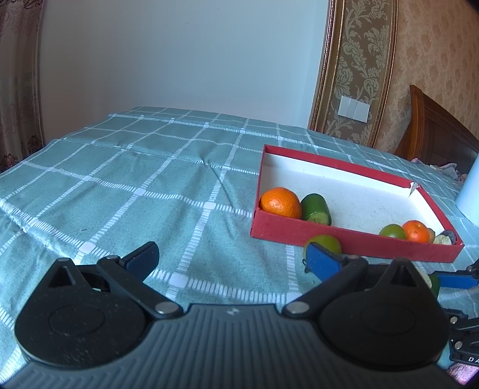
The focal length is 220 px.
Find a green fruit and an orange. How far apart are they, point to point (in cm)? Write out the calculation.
Green fruit: at (391, 230), depth ~ 19.8 cm
Orange: at (281, 201), depth ~ 19.9 cm
Difference in the image plane ~ 13.5 cm
Depth difference = 19.9 - 19.8 = 0.1 cm
Straight-line distance = sqrt(difference in the image plane**2 + depth difference**2) = sqrt(13.5**2 + 0.1**2) = 13.5 cm
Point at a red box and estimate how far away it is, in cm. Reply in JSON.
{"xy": [376, 197], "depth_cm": 31.8}
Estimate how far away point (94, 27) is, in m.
0.59
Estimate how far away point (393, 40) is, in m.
0.66
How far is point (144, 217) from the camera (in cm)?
21.6
